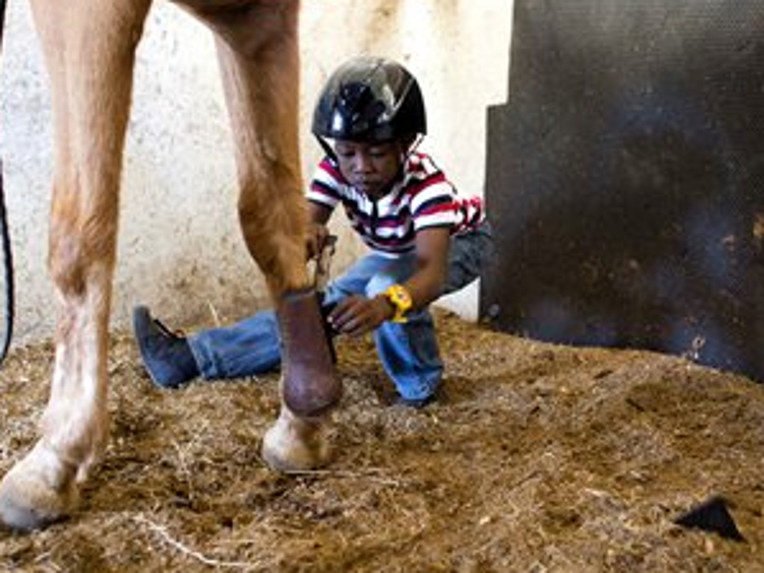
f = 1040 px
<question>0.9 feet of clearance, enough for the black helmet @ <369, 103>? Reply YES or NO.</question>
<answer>YES</answer>
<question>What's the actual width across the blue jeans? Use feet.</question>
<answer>1.0</answer>
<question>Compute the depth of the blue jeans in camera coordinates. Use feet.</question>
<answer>7.3</answer>
